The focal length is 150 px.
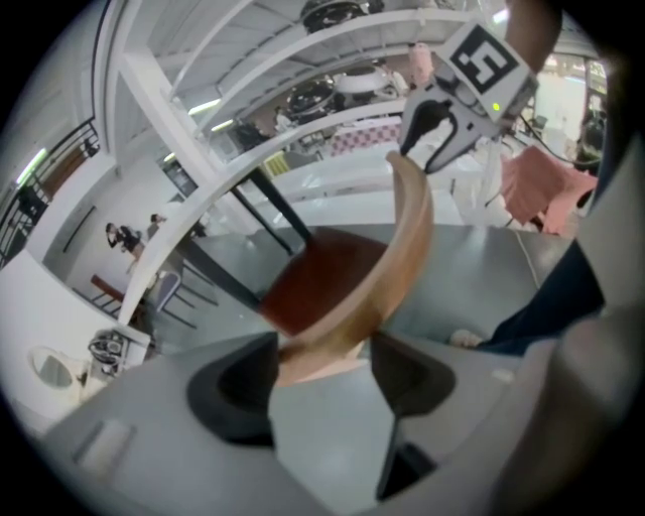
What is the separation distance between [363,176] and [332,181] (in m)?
0.216

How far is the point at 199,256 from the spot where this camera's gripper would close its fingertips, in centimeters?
45.5

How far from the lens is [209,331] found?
1006mm

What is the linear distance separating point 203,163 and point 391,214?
1678 millimetres

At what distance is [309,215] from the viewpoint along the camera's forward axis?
1583 millimetres

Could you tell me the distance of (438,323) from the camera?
1.857ft

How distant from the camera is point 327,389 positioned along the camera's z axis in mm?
569

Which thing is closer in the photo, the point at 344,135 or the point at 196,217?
the point at 196,217

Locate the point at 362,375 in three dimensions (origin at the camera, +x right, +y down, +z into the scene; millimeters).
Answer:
(172, 522, 569)

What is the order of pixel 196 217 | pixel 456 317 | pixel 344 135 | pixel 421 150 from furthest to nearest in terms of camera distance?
pixel 344 135 → pixel 421 150 → pixel 456 317 → pixel 196 217

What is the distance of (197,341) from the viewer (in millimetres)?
983

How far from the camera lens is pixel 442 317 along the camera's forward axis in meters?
0.570

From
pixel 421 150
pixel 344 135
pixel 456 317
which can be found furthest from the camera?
pixel 344 135

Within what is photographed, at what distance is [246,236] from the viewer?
166.5cm

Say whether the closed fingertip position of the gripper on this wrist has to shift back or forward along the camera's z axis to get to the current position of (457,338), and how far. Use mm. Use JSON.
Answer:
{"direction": "forward", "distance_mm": 349}

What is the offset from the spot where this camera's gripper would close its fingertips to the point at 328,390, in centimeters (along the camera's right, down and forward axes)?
(1.2, 55.1, 45.5)

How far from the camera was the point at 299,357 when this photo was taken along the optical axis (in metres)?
0.086

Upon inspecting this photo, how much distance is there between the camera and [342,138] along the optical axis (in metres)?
1.483

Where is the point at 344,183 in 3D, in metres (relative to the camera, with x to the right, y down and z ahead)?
(0.131, -0.481, 0.909)

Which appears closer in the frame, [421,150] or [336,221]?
[421,150]

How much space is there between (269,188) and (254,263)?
0.954 m

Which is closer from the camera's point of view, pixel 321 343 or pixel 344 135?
pixel 321 343

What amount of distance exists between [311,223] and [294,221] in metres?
0.880

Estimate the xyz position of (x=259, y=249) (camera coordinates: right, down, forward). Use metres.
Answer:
(-0.618, -0.091, 1.392)

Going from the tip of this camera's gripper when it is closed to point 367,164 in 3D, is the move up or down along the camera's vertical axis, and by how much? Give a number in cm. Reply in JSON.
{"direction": "up", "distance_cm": 71.3}

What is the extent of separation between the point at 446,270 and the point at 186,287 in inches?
68.18

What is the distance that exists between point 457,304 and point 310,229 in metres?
1.184
